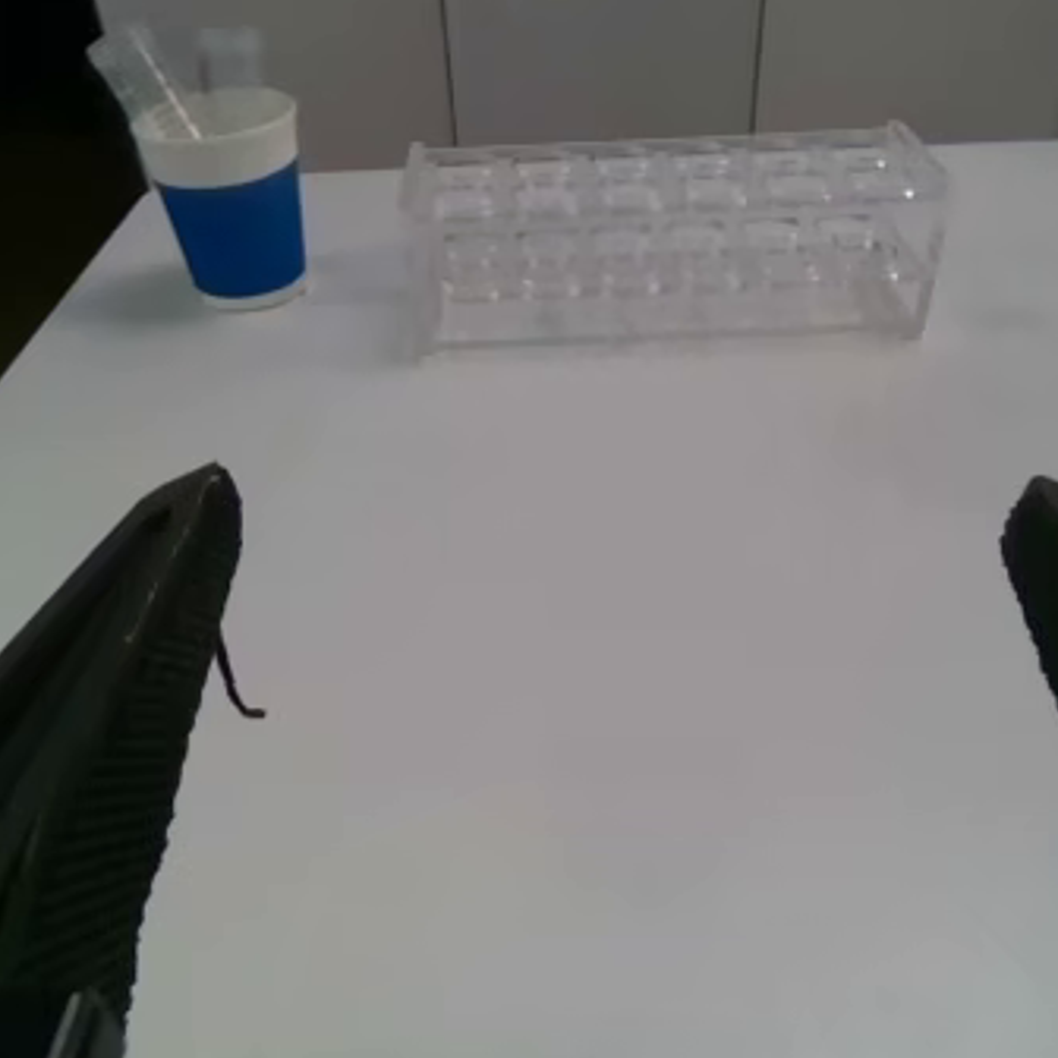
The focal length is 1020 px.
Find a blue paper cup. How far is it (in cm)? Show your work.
Location: (225, 177)
Edges: (214, 93), (227, 307)
Apparent size = sqrt((227 - 214)^2 + (307 - 93)^2) = 214 px
Physical size: about 10.4 cm
Depth = focal length * physical size / apparent size = 1020 * 10.4 / 214 = 49.6 cm
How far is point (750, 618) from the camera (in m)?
0.342
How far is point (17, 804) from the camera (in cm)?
7.6
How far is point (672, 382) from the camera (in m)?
0.452
